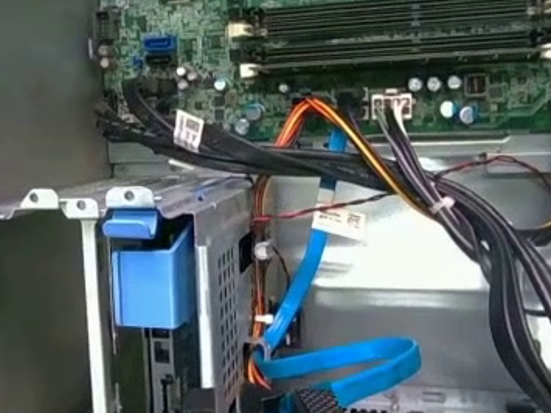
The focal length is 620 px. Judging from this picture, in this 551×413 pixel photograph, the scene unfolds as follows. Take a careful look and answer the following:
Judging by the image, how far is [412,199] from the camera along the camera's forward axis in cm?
27.0

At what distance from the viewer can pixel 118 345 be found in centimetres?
21.5

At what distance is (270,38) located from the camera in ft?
1.045

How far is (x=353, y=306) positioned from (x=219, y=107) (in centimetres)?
13.4

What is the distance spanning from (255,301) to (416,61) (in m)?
0.138

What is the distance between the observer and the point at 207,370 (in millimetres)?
217

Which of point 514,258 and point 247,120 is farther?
point 247,120

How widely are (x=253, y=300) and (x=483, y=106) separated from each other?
147 millimetres

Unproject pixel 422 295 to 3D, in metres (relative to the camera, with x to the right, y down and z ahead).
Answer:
(0.080, 0.048, 0.348)

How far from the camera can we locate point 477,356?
34.6 centimetres

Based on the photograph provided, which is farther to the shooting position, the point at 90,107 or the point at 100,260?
the point at 90,107

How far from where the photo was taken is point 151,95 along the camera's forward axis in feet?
1.033

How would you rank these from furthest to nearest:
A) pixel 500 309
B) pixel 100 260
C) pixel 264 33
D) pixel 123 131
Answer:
pixel 264 33 → pixel 123 131 → pixel 500 309 → pixel 100 260

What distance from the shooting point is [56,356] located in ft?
0.971

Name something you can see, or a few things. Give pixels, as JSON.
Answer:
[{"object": "light blue flat data cable", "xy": [345, 359]}]

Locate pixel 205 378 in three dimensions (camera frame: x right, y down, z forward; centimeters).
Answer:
(-2.5, 6.0, 21.7)

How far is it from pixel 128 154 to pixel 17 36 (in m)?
0.116

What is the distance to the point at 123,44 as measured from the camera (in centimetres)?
33.9
